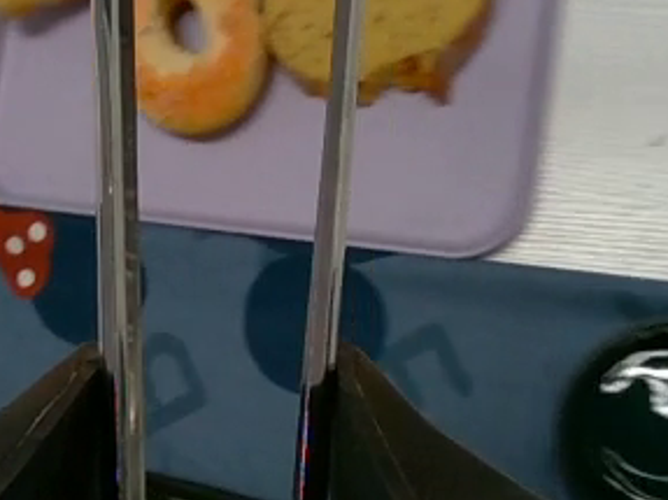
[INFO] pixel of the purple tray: (492, 191)
